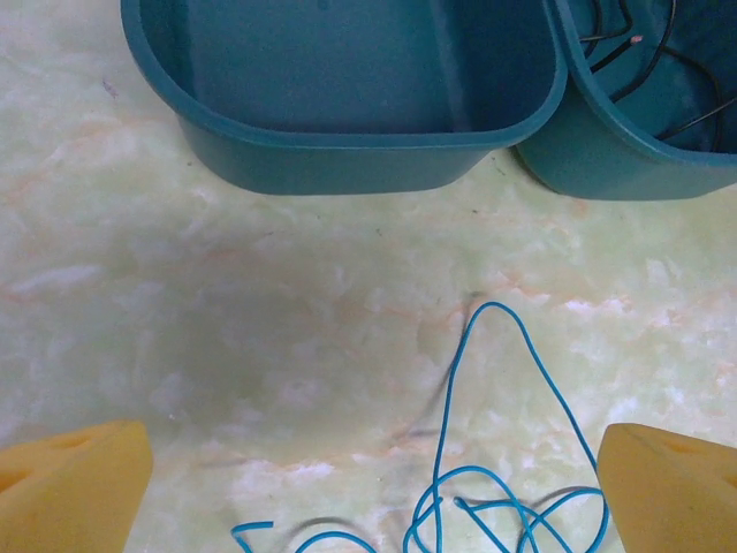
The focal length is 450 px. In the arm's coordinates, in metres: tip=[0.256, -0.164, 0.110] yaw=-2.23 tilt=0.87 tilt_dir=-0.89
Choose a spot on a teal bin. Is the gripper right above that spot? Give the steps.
Teal bin: at (297, 97)
Where the gripper would land: (311, 422)
Gap right in the image ≈ -0.017 m
Gap up in the image ≈ 0.149 m
Image right, in the arm's axes = (cos(yaw), sin(yaw)) = (cos(-2.23), sin(-2.23)) = (-0.612, -0.790)
Image up, in the arm's axes = (-sin(yaw), cos(yaw)) = (0.790, -0.612)
Move = gap right × image right + gap up × image up = -0.017 × (-0.612, -0.790) + 0.149 × (0.790, -0.612) = (0.128, -0.078) m
New position = tip + move = (0.256, -0.164) + (0.128, -0.078) = (0.384, -0.242) m
Distance to move = √(0.128² + (-0.078)²) = 0.150 m
Lined up (within 0.02 m)? 0.150 ≥ 0.02, so no
